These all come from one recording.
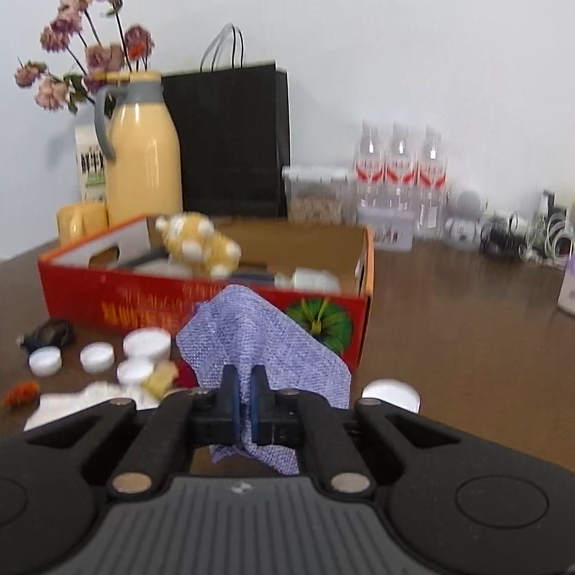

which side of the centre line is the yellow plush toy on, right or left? left
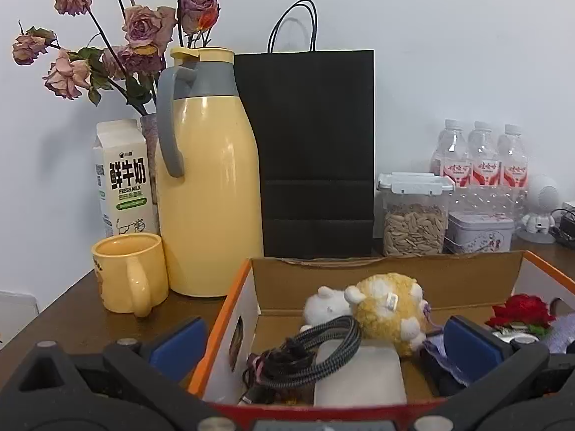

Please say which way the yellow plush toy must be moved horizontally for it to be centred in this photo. left
